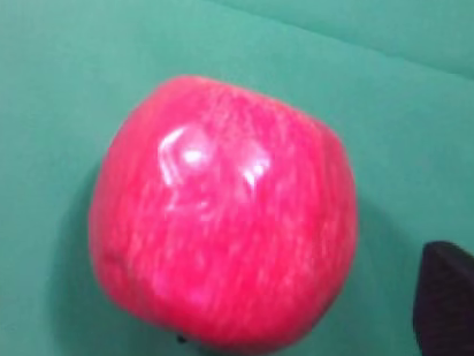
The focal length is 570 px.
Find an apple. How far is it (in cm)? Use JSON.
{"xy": [222, 216], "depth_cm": 13.2}
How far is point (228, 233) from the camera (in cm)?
13.1
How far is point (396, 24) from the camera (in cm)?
22.0
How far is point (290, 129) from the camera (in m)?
0.143
